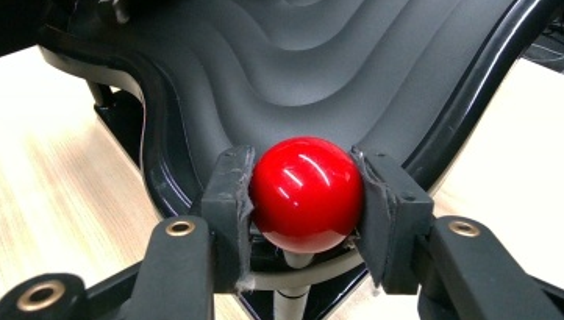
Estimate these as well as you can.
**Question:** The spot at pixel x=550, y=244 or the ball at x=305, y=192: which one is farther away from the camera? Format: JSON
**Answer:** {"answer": "spot at pixel x=550, y=244"}

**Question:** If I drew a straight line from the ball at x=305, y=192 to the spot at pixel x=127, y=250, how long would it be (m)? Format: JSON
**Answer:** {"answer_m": 0.187}

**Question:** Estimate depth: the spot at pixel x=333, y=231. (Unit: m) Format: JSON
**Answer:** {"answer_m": 0.089}

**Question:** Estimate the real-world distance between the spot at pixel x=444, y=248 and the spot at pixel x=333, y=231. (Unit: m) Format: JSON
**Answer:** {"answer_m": 0.030}

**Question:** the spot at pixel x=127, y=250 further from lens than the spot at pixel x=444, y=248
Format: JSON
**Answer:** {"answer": true}

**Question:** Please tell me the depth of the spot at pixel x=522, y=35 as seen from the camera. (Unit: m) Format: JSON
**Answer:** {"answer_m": 0.128}

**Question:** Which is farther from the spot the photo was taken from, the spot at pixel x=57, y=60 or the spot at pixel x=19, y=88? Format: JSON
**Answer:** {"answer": "spot at pixel x=19, y=88"}

